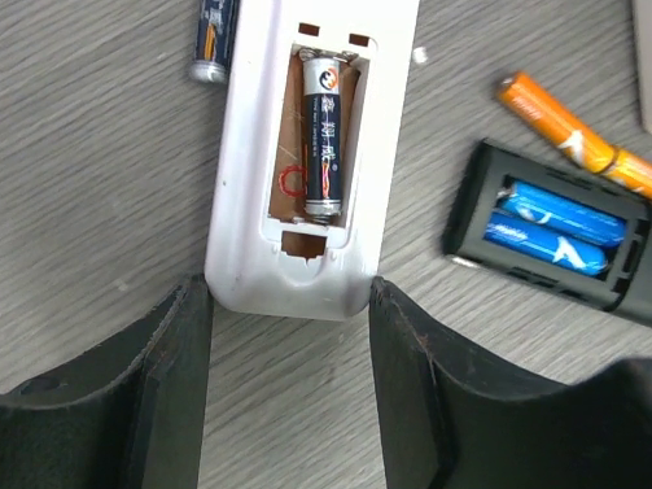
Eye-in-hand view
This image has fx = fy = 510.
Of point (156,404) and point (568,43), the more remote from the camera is point (568,43).
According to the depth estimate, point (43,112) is 13.6 cm from the camera.
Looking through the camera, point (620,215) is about 16.5 cm away.
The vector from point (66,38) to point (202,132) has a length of 4.5 cm.
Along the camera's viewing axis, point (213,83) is 14.4 cm out.
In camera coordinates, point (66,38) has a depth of 13.5 cm.
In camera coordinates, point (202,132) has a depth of 14.6 cm.
